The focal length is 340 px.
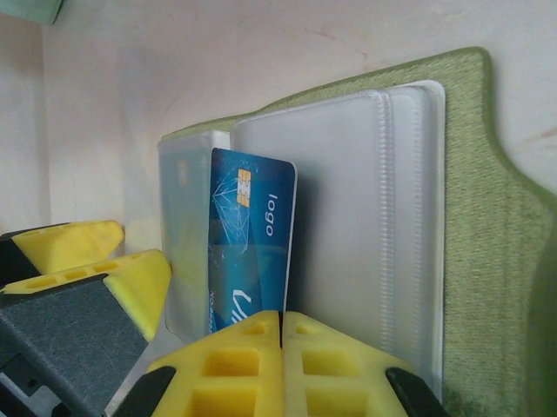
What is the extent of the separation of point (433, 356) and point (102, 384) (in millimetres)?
125

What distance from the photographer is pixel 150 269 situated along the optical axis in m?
0.153

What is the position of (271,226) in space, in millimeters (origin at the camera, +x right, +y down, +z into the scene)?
(-2, 5, 97)

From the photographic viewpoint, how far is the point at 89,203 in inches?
13.24

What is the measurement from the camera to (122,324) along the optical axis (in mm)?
137

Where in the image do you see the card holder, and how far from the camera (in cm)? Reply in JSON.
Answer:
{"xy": [339, 208], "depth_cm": 9.1}

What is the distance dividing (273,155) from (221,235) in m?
0.032

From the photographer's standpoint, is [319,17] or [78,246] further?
[78,246]

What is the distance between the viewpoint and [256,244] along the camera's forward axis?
0.102m

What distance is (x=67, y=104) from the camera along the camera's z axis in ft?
1.310

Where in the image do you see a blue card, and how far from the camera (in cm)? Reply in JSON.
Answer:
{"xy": [253, 235], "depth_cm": 10.3}

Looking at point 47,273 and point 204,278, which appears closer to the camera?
point 204,278

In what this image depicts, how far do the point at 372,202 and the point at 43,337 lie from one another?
0.401 feet

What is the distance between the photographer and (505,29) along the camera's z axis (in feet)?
0.215

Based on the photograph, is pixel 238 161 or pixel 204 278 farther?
pixel 204 278

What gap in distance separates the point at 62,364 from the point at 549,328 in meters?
0.148

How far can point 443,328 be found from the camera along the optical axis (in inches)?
2.88

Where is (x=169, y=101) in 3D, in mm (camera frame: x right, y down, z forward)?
(-58, -58, 182)

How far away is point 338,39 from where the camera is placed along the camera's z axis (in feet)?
0.315
